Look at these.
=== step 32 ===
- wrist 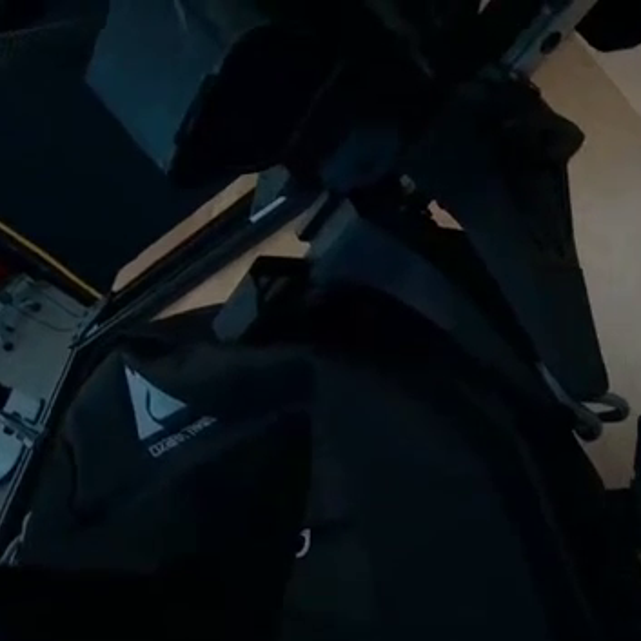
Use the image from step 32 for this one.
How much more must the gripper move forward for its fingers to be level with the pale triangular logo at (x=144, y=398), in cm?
~11.6cm

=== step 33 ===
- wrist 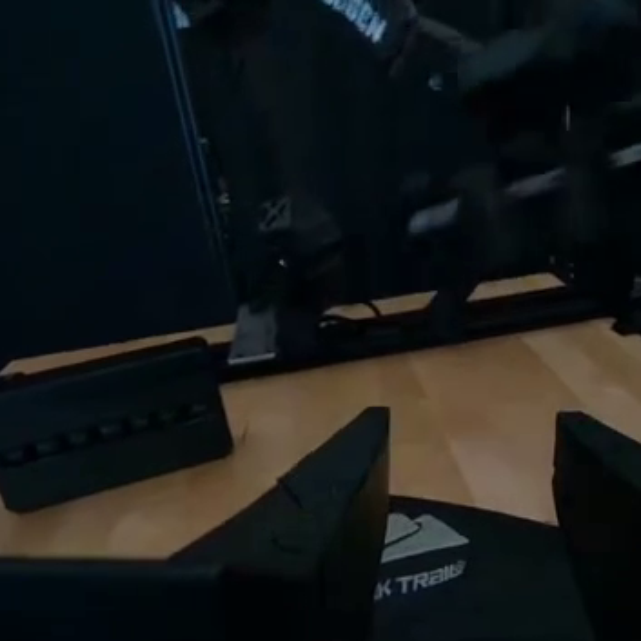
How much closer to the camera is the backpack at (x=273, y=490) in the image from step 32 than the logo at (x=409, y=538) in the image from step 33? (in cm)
12.1cm

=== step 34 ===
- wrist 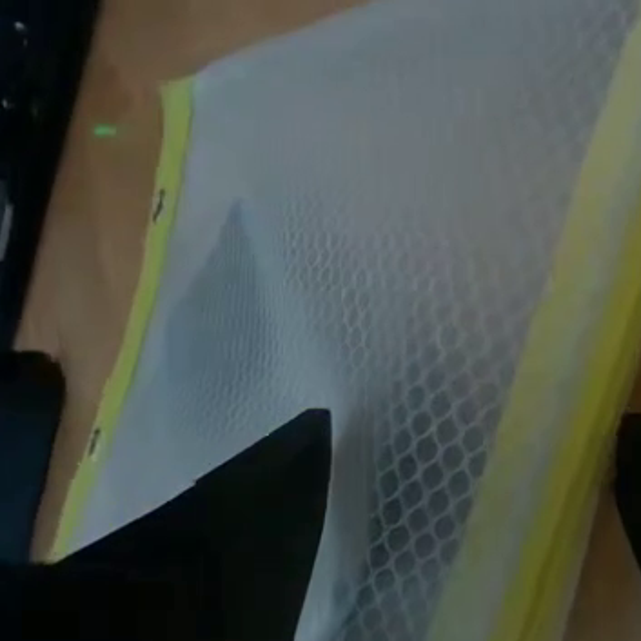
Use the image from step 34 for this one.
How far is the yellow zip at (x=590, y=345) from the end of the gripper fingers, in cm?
~2.9cm

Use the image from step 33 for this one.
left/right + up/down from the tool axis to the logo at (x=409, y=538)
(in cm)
0.8cm left and 8.1cm down

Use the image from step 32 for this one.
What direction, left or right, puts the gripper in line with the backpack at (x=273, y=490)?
left

